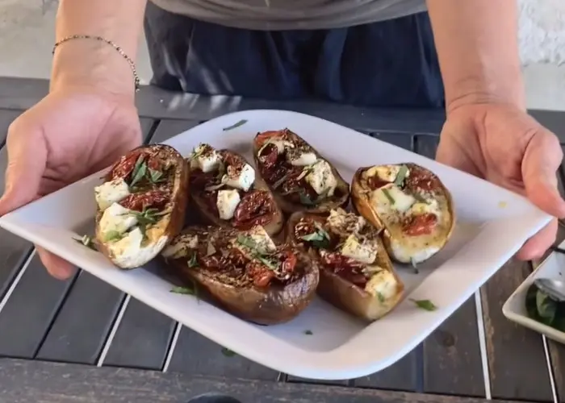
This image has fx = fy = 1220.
(1) closer one? the beaded bracelet at (106, 42) / the sun-dried tomato at (145, 200)
Solution: Pretty sure it's the sun-dried tomato.
(2) Need depth of point (516, 288) from the camera. Answer in centimeters.
Solution: Its depth is about 96.7 cm.
(3) Tell me the distance from the camera to the roasted eggplant half at (244, 271). Answer in centimeters.
Solution: 84.4 cm or so.
(4) depth of point (143, 283)
Answer in centimeters.
Solution: Looks like 84.4 cm.
